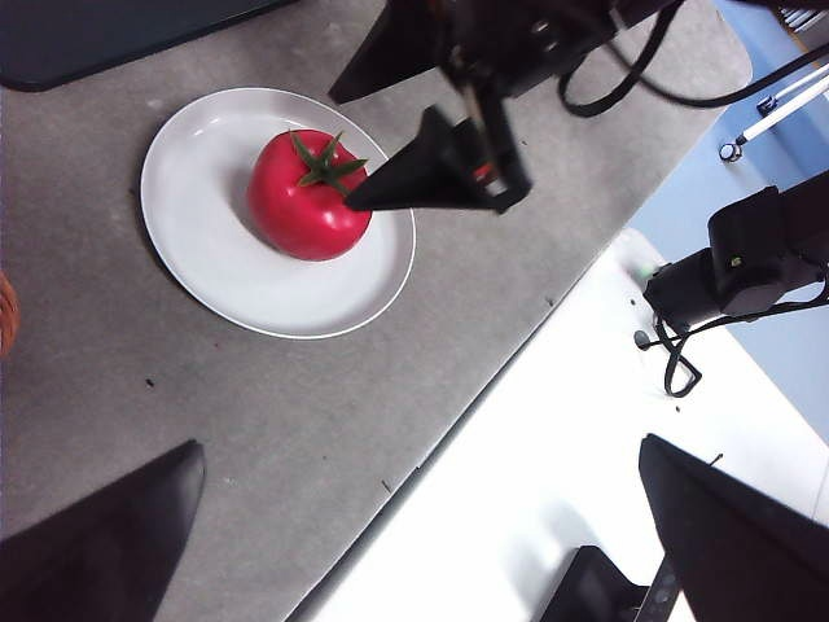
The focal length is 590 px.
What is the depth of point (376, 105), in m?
0.493
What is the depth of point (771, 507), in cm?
8.9
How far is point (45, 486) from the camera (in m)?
0.302
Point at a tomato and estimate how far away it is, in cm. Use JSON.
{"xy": [305, 198], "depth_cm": 36.7}
